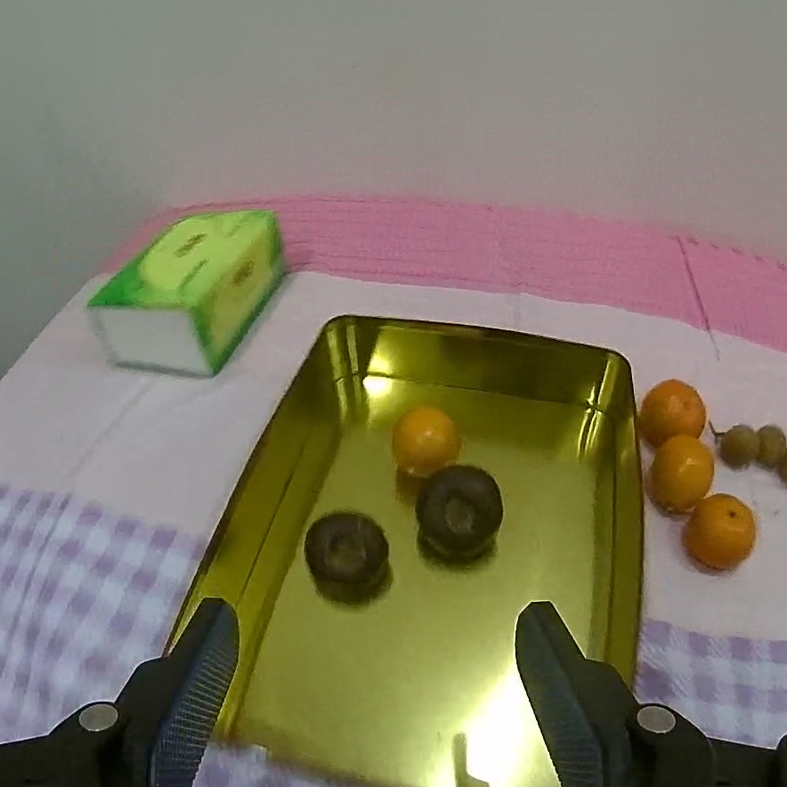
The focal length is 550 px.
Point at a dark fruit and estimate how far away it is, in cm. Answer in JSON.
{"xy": [347, 545], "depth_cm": 24.9}
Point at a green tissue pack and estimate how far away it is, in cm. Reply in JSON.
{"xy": [193, 292], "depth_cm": 32.4}
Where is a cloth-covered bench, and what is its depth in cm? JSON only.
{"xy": [36, 503], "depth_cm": 30.4}
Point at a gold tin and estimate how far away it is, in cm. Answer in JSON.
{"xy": [434, 719], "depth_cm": 21.6}
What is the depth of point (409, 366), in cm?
32.6
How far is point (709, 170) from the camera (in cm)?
37.8
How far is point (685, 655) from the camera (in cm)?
21.5
